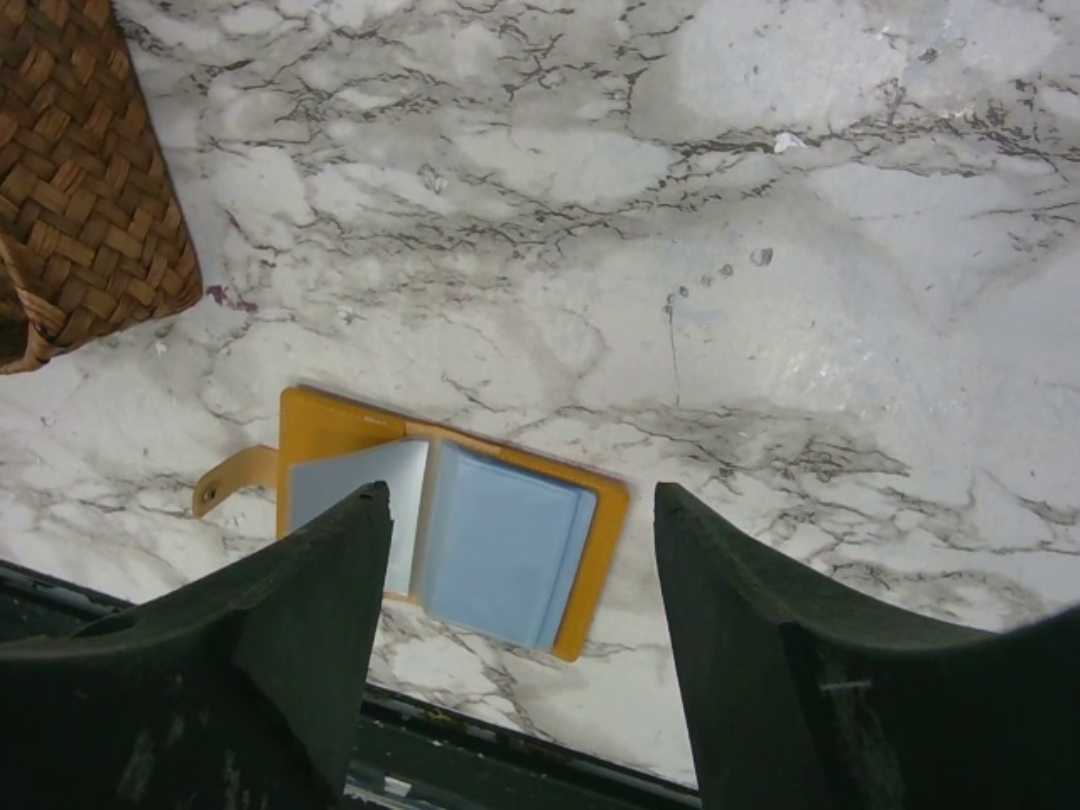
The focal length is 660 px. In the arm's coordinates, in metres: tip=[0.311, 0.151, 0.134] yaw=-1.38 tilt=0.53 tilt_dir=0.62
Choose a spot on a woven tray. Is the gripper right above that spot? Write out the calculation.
Woven tray: pixel (95, 243)
Going straight down, the gripper lands at: (604, 344)
Error right in the image ≈ -0.177 m
Error up in the image ≈ 0.042 m
Image right, in the arm's axes = (cos(yaw), sin(yaw)) = (cos(-1.38), sin(-1.38)) = (0.190, -0.982)
Image up, in the arm's axes = (-sin(yaw), cos(yaw)) = (0.982, 0.190)
Move = error right * image right + error up * image up = -0.177 * (0.190, -0.982) + 0.042 * (0.982, 0.190) = (0.008, 0.182) m
Target = tip + move = (0.311, 0.151) + (0.008, 0.182) = (0.319, 0.333) m
Distance to move = sqrt(0.008^2 + 0.182^2) = 0.182 m
Lined up (within 0.02 m)? 0.182 >= 0.02, so no
